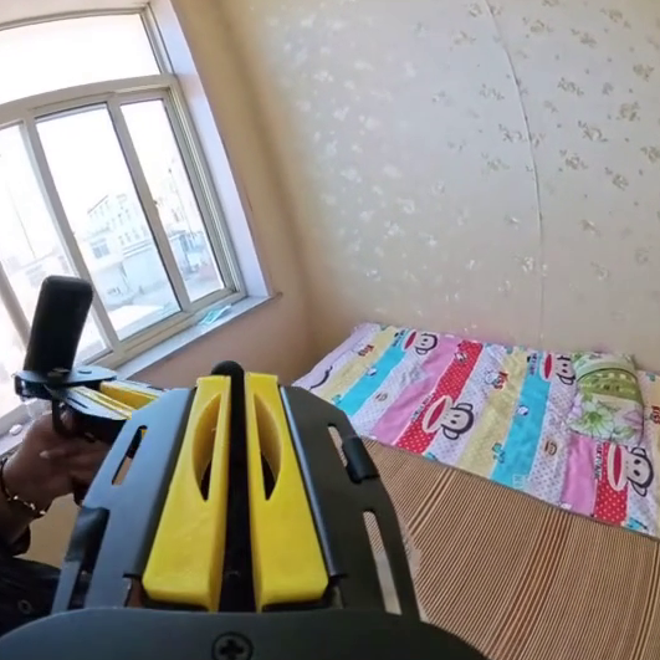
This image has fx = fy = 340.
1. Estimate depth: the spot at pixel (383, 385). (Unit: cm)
In this image, the depth of the spot at pixel (383, 385) is roughly 141.9 centimetres.
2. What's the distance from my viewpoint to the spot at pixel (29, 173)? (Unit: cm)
In camera coordinates, the spot at pixel (29, 173) has a depth of 104.2 centimetres.
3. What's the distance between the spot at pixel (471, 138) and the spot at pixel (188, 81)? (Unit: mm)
The distance separating the spot at pixel (471, 138) and the spot at pixel (188, 81) is roughly 1422 millimetres.
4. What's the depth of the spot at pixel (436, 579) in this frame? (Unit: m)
Seen from the camera, the spot at pixel (436, 579) lies at a depth of 0.665 metres.
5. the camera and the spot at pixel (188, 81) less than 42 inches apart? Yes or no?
No.
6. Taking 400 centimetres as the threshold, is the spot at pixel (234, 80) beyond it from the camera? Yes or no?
No.
